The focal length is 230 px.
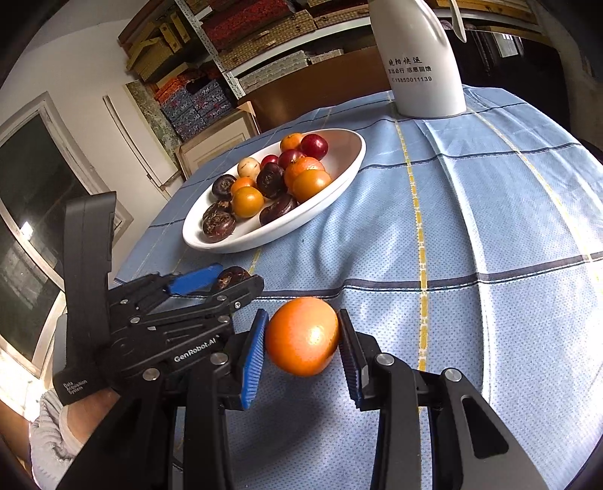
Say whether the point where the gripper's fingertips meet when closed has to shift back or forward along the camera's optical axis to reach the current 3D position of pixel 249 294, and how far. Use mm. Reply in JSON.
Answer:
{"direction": "forward", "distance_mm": 46}

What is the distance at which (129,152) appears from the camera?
3.434ft

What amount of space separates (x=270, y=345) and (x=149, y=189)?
1546mm

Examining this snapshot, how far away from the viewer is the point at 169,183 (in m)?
1.346

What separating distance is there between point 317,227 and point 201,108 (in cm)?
149.5

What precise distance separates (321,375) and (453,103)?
426 mm

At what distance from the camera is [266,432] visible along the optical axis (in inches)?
4.36

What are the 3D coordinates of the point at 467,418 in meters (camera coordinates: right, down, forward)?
(0.052, 0.051, 0.045)

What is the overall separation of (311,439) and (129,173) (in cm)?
157.7

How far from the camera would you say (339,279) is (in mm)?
172

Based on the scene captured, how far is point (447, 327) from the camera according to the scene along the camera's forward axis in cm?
11.2

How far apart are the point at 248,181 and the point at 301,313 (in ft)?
0.758

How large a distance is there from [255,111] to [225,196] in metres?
1.053

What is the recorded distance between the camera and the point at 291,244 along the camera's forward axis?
0.725 ft

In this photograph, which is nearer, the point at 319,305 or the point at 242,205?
the point at 319,305

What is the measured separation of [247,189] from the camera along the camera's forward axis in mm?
255

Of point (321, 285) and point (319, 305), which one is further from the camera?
point (321, 285)

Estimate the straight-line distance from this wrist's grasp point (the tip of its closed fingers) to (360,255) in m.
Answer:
0.074

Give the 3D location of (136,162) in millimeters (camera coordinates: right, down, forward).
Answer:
(-1057, -598, 1101)

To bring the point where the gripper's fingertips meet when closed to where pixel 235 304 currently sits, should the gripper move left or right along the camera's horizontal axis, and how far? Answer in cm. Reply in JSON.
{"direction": "left", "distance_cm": 4.9}

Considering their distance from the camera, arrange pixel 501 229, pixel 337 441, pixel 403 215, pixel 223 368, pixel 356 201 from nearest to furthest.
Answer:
pixel 223 368 → pixel 337 441 → pixel 501 229 → pixel 403 215 → pixel 356 201

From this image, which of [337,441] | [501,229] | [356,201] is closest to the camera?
[337,441]

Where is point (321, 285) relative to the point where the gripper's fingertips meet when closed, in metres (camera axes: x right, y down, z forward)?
(0.013, -0.015, 0.047)

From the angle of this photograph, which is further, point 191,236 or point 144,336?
point 191,236

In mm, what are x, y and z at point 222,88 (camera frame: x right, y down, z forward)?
(-484, -1013, 1063)

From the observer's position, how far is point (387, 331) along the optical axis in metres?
0.128

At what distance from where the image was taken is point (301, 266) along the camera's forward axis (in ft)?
0.640
